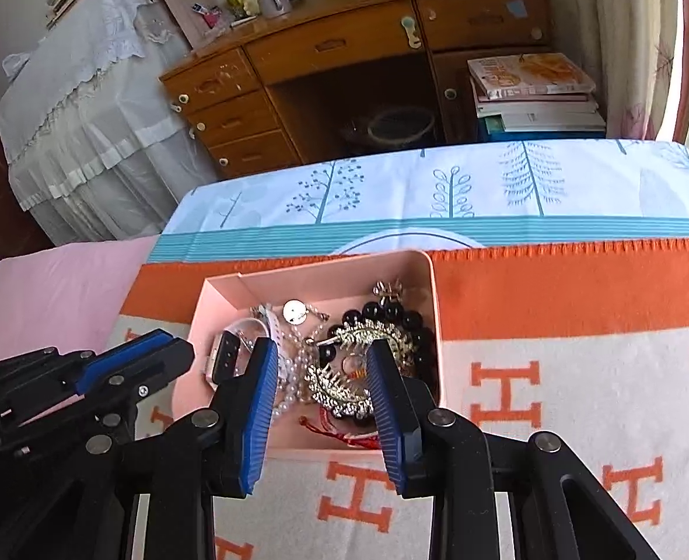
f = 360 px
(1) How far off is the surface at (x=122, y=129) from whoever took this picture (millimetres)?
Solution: In camera coordinates, the surface at (x=122, y=129) has a depth of 1031 mm.
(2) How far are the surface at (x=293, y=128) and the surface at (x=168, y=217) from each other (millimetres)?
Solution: The vector from the surface at (x=293, y=128) to the surface at (x=168, y=217) has a length of 698 mm.
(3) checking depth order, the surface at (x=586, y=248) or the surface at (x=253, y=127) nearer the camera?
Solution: Between the surface at (x=586, y=248) and the surface at (x=253, y=127), the one closer to the camera is the surface at (x=586, y=248).
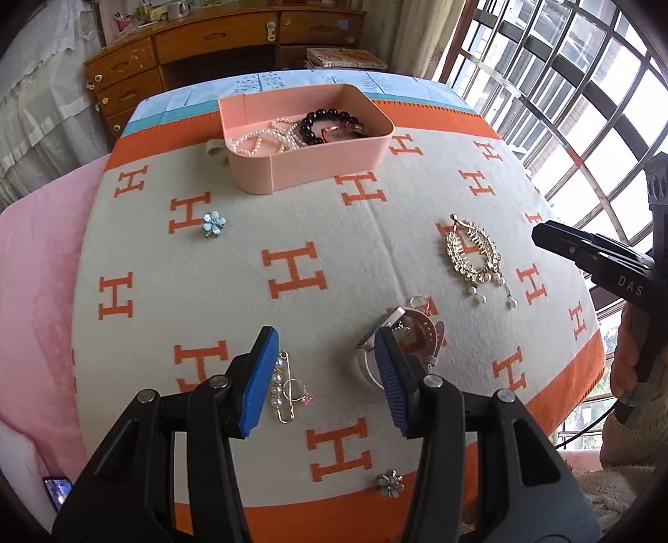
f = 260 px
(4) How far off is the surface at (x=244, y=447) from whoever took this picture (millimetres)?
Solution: In camera coordinates, the surface at (x=244, y=447) has a depth of 143 mm.
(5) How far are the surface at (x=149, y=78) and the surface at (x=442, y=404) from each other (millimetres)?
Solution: The vector from the surface at (x=149, y=78) to the surface at (x=442, y=404) has a length of 1263 mm.
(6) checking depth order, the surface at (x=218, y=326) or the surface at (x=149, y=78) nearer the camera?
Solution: Between the surface at (x=218, y=326) and the surface at (x=149, y=78), the one closer to the camera is the surface at (x=218, y=326).
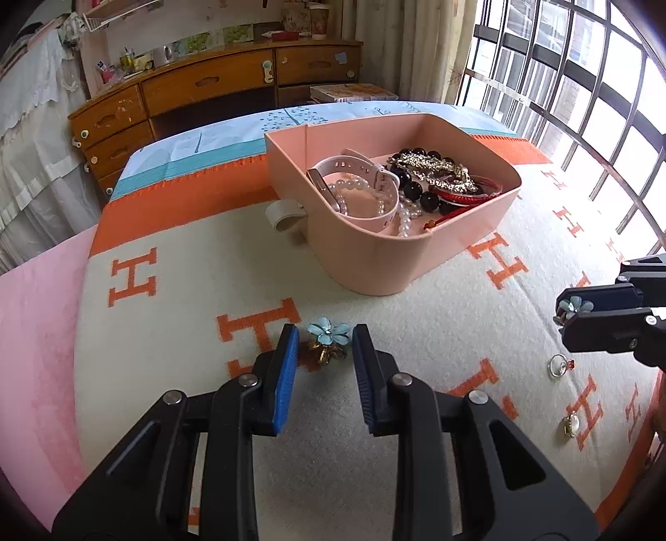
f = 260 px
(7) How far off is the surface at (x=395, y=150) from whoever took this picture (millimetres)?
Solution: In camera coordinates, the surface at (x=395, y=150) has a depth of 233 mm.
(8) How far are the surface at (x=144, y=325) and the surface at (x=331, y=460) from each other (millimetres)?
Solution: The vector from the surface at (x=144, y=325) to the surface at (x=331, y=460) has a length of 132 mm.
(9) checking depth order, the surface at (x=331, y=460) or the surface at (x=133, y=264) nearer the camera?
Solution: Between the surface at (x=331, y=460) and the surface at (x=133, y=264), the one closer to the camera is the surface at (x=331, y=460).
